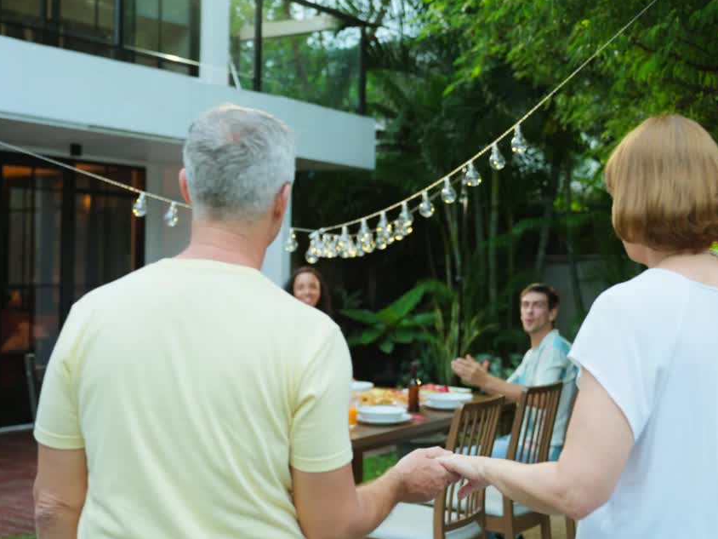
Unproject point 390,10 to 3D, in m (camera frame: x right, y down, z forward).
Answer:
(0.43, -3.58, 13.03)

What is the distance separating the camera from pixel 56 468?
5.22ft

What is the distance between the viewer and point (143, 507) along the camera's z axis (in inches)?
58.8

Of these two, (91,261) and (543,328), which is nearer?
(543,328)

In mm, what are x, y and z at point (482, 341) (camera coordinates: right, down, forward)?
(1482, 856, 11235)

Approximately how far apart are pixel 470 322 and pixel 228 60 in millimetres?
4139

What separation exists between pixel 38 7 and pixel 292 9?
14.4 ft

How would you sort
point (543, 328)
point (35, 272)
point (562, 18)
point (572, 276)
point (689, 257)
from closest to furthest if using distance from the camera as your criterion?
point (689, 257), point (543, 328), point (562, 18), point (35, 272), point (572, 276)

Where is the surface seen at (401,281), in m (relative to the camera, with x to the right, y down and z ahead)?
(0.59, 0.17, 13.08)

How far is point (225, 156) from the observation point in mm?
1562

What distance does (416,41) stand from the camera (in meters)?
12.0

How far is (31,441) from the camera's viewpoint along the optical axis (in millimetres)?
8719

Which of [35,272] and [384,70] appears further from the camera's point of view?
[384,70]

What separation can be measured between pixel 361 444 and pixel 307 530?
2634mm

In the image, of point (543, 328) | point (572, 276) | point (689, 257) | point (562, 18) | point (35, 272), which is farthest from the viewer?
point (572, 276)

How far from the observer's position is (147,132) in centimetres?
796

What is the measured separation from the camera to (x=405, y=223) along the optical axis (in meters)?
5.81

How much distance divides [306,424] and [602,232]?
383 inches

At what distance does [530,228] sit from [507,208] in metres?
0.46

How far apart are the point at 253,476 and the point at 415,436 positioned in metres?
3.23

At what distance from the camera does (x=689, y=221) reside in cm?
163

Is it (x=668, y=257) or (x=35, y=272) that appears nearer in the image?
(x=668, y=257)

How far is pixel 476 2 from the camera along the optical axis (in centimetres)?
769
